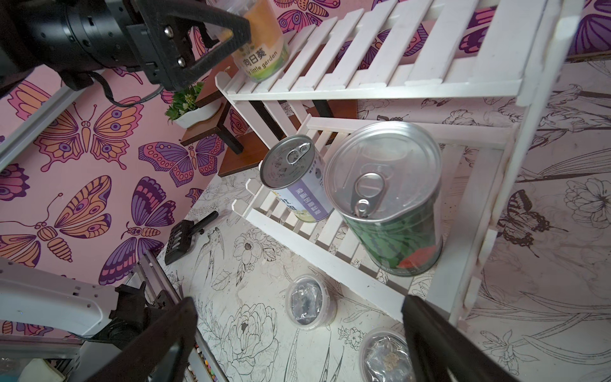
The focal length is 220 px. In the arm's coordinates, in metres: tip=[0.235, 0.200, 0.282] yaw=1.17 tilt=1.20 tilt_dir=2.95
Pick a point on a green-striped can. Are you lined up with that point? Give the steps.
Green-striped can: pixel (382, 170)
Going straight down, the gripper lands at: (390, 350)
Gap right in the picture ≈ 0.048 m (measured in the arm's xy plane; from this camera angle, the point appears left of the landing spot)
Gap up in the picture ≈ 0.079 m
Picture right, in the arm's axes = (cos(yaw), sin(yaw)) = (cos(1.17), sin(1.17)) = (0.390, 0.921)
Picture up, in the arm's axes = (-sin(yaw), cos(yaw)) = (-0.921, 0.390)
Move = gap right * picture right + gap up * picture up = 0.048 * (0.390, 0.921) + 0.079 * (-0.921, 0.390) = (-0.054, 0.075) m
New position = tip + move = (0.235, 0.200) + (-0.054, 0.075) = (0.181, 0.275) m
Length of the move = sqrt((-0.054)^2 + 0.075^2) = 0.092 m
Lined up (within 0.02 m)? 0.092 >= 0.02, so no
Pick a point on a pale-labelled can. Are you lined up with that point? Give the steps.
Pale-labelled can: pixel (291, 173)
Going straight down, the gripper lands at: (390, 350)
Gap right in the picture ≈ -0.044 m
Gap up in the picture ≈ 0.143 m
Picture right, in the arm's axes = (cos(yaw), sin(yaw)) = (cos(1.17), sin(1.17)) = (0.390, 0.921)
Picture up, in the arm's axes = (-sin(yaw), cos(yaw)) = (-0.921, 0.390)
Move = gap right * picture right + gap up * picture up = -0.044 * (0.390, 0.921) + 0.143 * (-0.921, 0.390) = (-0.149, 0.015) m
New position = tip + move = (0.235, 0.200) + (-0.149, 0.015) = (0.086, 0.215) m
Length of the move = sqrt((-0.149)^2 + 0.015^2) = 0.150 m
Lined up (within 0.02 m)? 0.150 >= 0.02, so no
